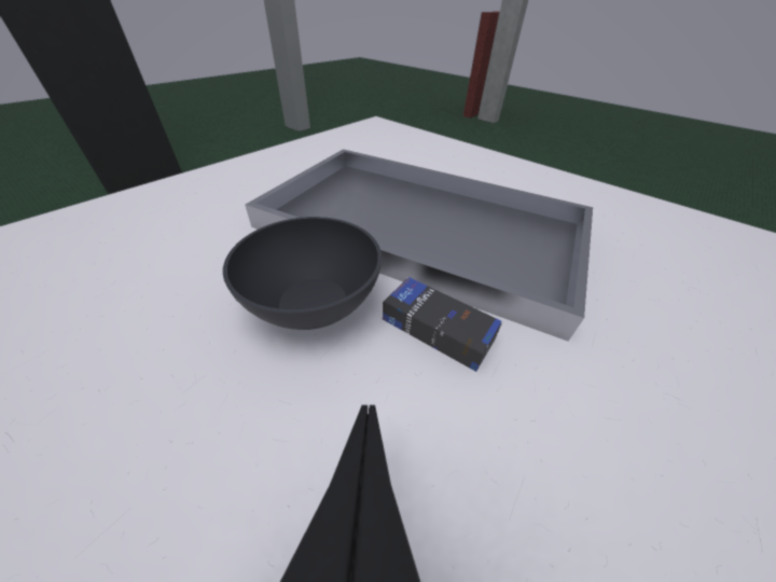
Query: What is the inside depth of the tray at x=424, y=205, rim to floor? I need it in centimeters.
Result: 2cm
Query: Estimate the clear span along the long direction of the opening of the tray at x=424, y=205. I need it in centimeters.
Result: 35cm
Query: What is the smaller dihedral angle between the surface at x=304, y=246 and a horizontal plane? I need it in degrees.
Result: 60 degrees
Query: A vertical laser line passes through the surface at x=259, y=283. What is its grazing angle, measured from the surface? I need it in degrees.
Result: 36 degrees
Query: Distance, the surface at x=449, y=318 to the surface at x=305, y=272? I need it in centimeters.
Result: 15cm
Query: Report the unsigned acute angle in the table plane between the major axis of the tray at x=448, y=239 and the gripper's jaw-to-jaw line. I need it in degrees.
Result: 27 degrees
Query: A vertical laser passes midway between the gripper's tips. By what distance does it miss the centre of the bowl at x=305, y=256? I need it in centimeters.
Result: 15cm
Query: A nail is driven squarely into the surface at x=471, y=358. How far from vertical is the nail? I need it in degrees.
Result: 90 degrees
